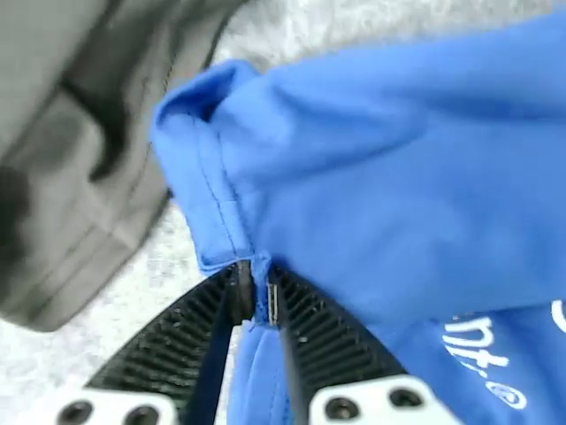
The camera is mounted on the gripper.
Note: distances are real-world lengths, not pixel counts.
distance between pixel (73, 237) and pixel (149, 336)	7.1 cm.
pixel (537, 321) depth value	12.9 cm.
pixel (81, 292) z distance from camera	15.0 cm.
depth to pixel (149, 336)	9.3 cm.
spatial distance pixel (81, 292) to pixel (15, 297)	2.1 cm.
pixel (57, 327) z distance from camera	15.1 cm.
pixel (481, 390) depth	13.2 cm.
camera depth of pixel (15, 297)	14.2 cm.
